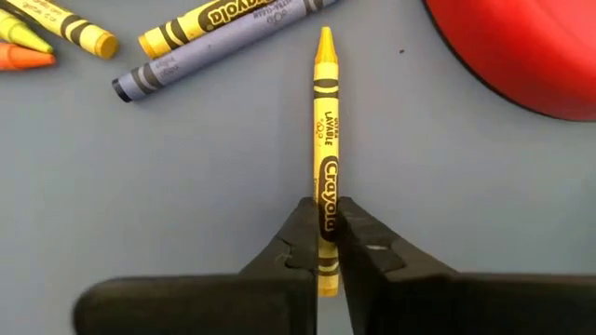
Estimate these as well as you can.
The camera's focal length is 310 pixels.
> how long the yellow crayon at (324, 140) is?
about 0.087 m
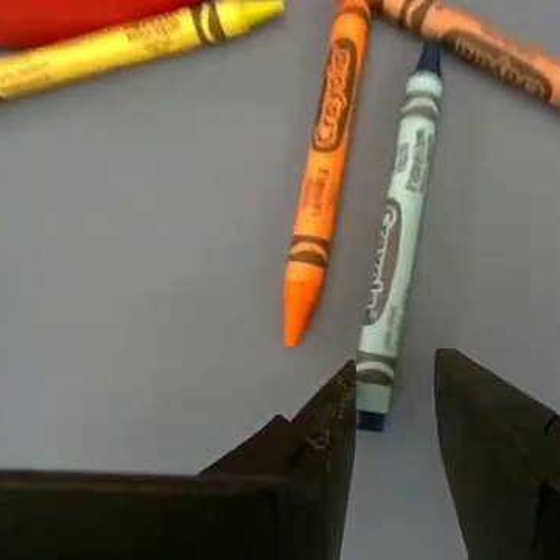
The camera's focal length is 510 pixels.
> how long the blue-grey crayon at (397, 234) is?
about 0.091 m
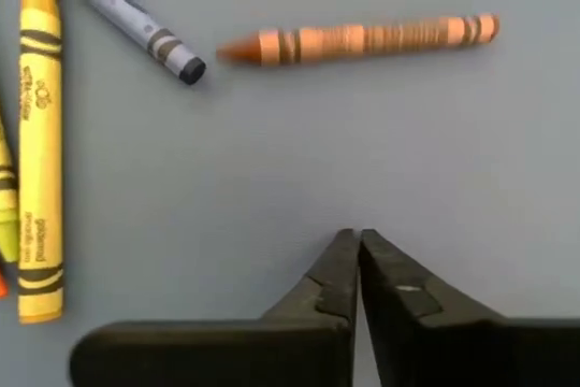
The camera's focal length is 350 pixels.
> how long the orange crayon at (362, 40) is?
about 0.089 m
